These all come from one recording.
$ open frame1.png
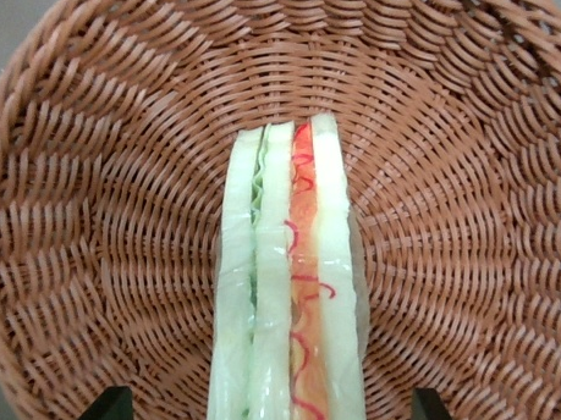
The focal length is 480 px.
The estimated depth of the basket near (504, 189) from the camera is 23cm.
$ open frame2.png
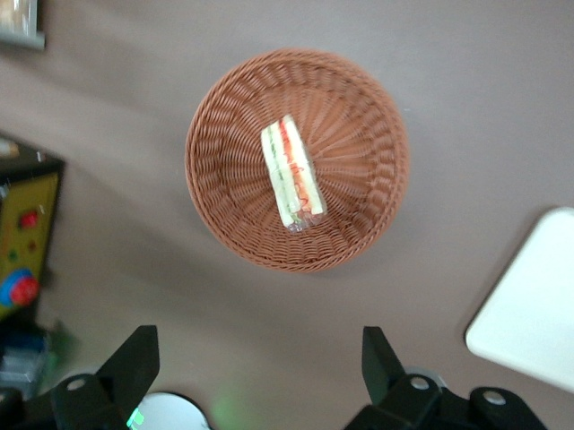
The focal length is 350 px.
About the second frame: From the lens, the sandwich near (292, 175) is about 42cm away.
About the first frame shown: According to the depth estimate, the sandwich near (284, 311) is 15cm from the camera.
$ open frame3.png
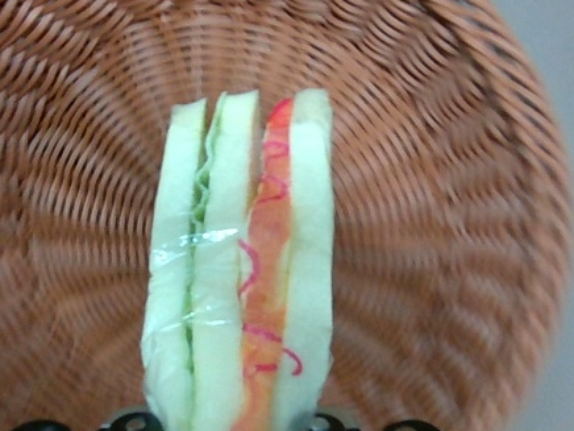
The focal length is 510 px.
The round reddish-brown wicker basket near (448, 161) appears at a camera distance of 24cm.
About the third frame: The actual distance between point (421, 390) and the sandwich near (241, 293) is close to 17cm.
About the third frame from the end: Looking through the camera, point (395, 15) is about 21cm away.
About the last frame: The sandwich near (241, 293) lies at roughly 12cm from the camera.
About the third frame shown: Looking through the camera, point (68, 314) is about 27cm away.
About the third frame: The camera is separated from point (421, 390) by 25cm.
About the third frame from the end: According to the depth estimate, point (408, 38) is 22cm from the camera.
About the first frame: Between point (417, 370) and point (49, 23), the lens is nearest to point (49, 23).
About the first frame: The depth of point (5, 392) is 22cm.
